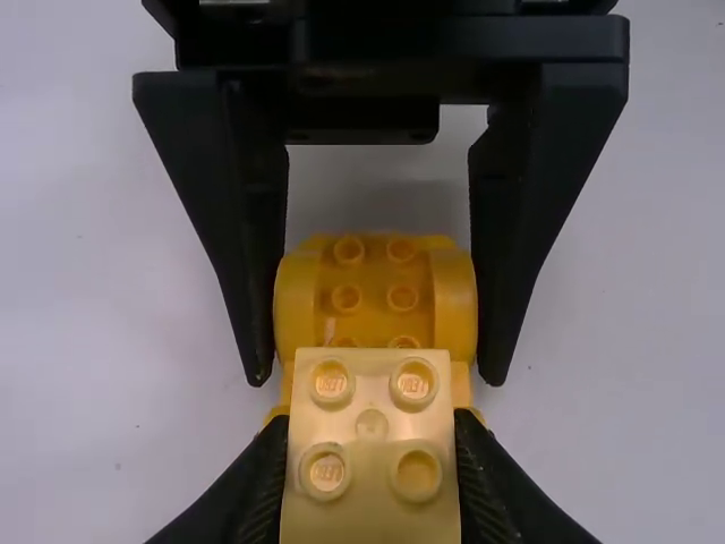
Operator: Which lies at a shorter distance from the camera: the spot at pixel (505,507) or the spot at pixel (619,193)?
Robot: spot at pixel (505,507)
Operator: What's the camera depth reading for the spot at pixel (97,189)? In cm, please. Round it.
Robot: 18
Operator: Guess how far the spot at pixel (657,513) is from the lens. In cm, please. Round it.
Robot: 12
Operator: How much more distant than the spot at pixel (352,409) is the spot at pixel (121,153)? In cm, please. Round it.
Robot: 11
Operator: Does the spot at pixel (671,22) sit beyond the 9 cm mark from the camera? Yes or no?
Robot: Yes
